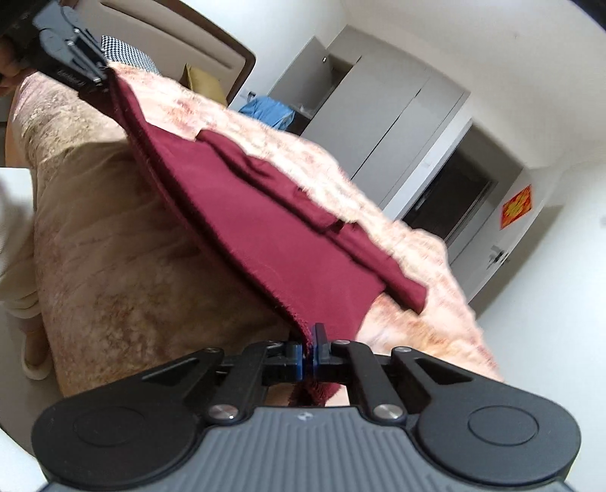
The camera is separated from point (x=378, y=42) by 2.5 m.
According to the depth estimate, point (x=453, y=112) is 2.4 m from the camera.
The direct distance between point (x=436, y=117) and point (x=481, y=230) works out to 1.3 m.
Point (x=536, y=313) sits 1.5 m from the camera.
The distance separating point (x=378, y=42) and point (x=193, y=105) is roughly 3.0 m.
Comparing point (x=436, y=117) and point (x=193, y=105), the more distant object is point (x=436, y=117).
